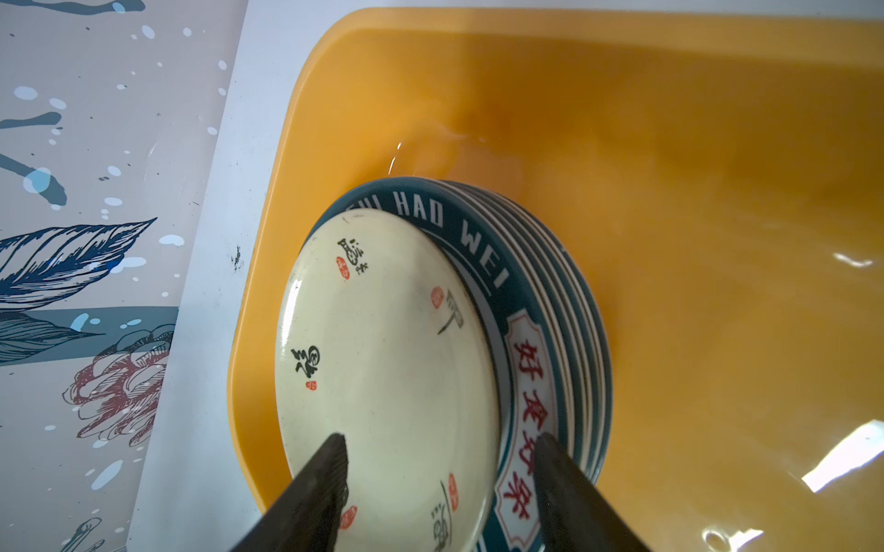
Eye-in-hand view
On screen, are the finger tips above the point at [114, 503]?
yes
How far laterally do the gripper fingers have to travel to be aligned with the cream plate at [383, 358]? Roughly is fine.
left: 3 cm
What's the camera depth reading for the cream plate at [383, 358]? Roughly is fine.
about 15 cm
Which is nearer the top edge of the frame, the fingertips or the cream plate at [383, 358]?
the cream plate at [383, 358]
